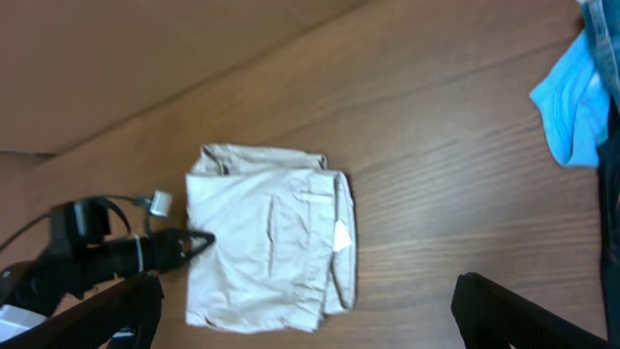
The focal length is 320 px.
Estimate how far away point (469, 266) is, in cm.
40.2
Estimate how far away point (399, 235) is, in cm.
44.4
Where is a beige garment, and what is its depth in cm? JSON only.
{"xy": [272, 279], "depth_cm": 49.3}
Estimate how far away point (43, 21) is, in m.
0.41
